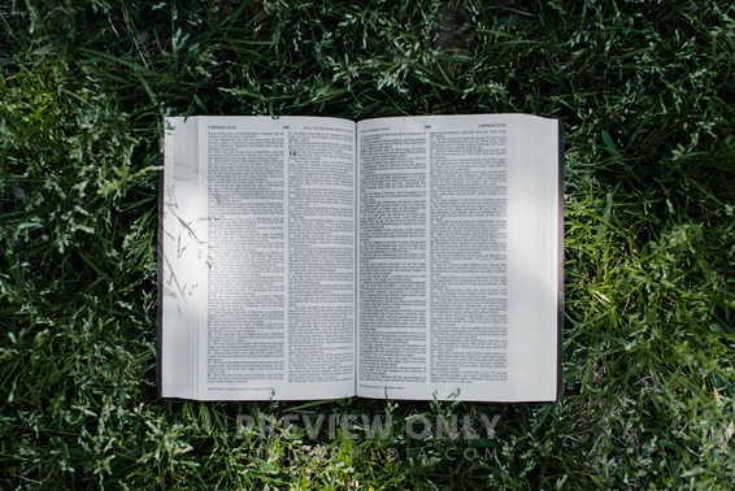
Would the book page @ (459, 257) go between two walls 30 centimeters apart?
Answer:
Yep.
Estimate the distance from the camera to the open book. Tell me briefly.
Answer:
I'd say 42.7 centimeters.
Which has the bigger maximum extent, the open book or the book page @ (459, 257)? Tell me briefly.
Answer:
That's the open book.
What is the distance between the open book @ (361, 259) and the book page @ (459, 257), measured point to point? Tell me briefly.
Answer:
Estimated: 7.2 centimeters.
